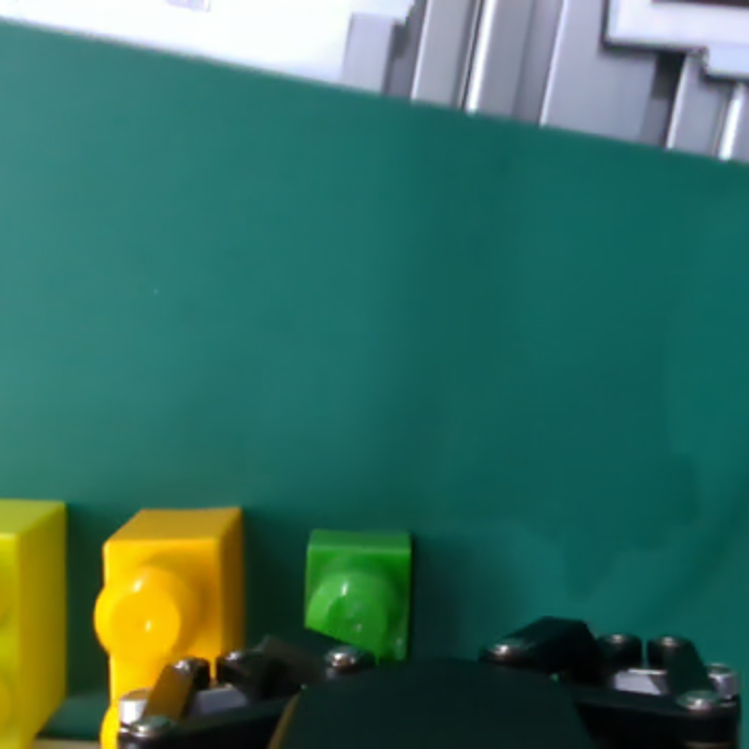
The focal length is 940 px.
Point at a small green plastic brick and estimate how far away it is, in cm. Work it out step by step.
Position in the image: (356, 579)
Endpoints: (307, 594), (409, 597)
Span in pixels = √((409 - 307)² + (597 - 594)²) = 102 px
Real span ≈ 2.9 cm
Distance = focal length · real span / span in pixels = 940 · 2.9 / 102 = 26.7 cm
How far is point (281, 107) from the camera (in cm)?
28.3
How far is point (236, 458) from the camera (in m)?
0.294
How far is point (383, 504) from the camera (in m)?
0.297
